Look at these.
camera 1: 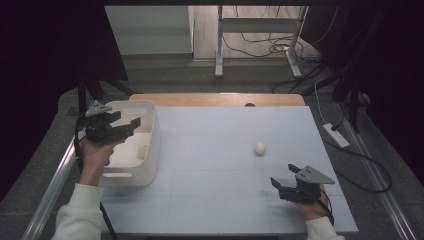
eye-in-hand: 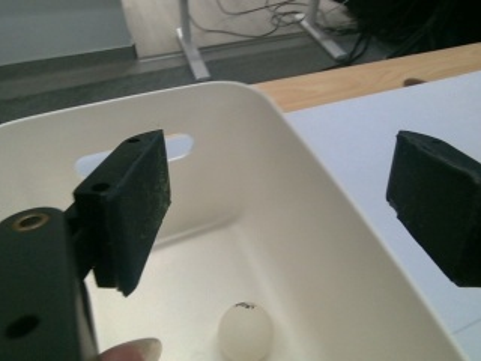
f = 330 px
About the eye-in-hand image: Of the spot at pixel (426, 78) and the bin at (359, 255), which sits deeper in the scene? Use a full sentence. Of the pair the spot at pixel (426, 78) and the bin at (359, 255), the one farther out is the spot at pixel (426, 78).
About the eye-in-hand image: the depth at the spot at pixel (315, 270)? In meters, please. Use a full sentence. The spot at pixel (315, 270) has a depth from the camera of 0.212 metres.
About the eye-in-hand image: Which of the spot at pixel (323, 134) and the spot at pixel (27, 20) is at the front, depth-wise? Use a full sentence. Between the spot at pixel (323, 134) and the spot at pixel (27, 20), the one that comes first in depth is the spot at pixel (323, 134).
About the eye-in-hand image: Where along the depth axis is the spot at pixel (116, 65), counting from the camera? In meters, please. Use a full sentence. From where the picture was taken, the spot at pixel (116, 65) is about 1.646 metres away.
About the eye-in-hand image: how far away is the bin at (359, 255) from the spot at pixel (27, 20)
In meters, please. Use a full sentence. The vector from the spot at pixel (27, 20) to the bin at (359, 255) has a length of 1.713 metres.
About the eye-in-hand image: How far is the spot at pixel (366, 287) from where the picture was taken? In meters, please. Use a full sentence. Along the camera's viewing axis, the spot at pixel (366, 287) is 0.161 metres out.
